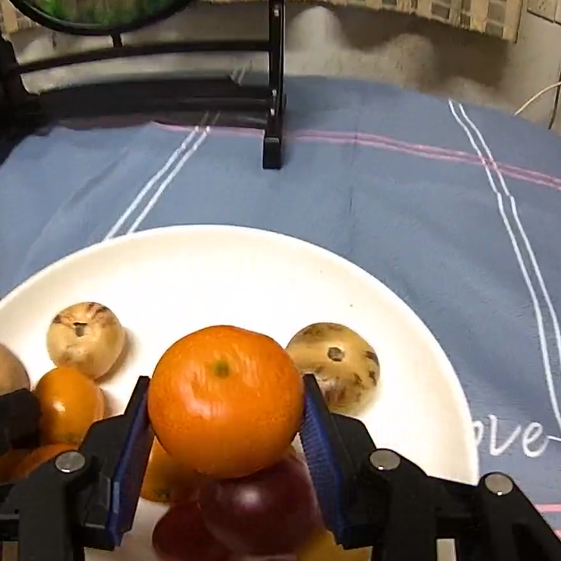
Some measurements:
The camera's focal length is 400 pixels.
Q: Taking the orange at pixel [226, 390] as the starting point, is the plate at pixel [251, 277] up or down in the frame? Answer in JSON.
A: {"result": "up"}
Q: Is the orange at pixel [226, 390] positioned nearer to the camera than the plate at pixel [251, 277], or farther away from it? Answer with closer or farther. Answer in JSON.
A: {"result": "closer"}
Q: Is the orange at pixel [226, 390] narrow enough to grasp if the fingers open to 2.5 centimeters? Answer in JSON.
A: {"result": false}
